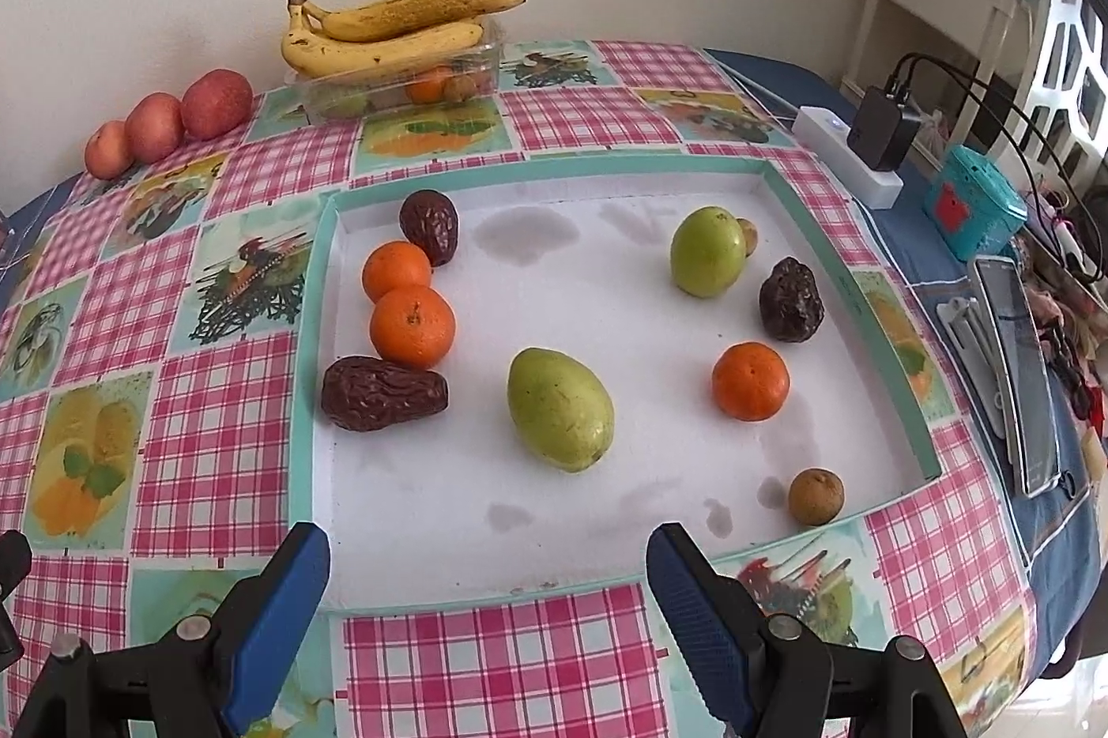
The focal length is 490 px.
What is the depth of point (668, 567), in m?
0.097
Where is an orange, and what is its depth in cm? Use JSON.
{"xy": [748, 376], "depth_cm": 18.8}
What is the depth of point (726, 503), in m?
0.191
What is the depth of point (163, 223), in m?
0.320
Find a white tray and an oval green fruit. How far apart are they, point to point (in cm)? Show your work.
White tray: pixel (436, 512), depth ≈ 20.0 cm
Oval green fruit: pixel (559, 404), depth ≈ 17.9 cm
Gap across the image ≈ 6.6 cm
Depth gap = 20.0 - 17.9 = 2.1 cm
Total distance = √(gap across the image² + depth gap²) = √(6.6² + 2.1²) = 6.9 cm
